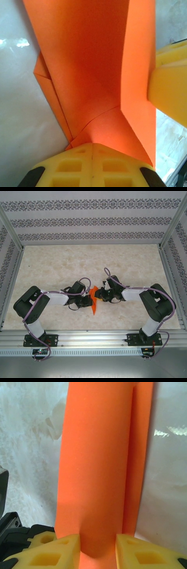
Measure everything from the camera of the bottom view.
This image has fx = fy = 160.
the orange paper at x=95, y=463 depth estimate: 7.8 centimetres
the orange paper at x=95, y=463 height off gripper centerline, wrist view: 4.6 centimetres up
